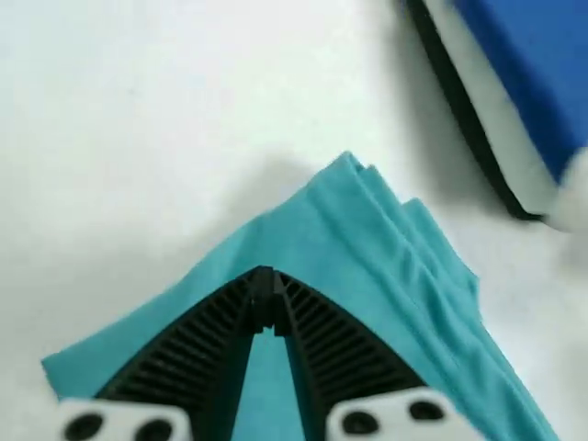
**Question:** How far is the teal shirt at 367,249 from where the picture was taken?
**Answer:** 17.9 centimetres

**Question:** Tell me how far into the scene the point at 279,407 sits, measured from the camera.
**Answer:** 18.7 centimetres

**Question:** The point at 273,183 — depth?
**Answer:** 19.6 centimetres

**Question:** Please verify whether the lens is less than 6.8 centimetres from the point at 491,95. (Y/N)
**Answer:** N

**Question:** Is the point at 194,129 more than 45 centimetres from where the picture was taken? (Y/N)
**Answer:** N

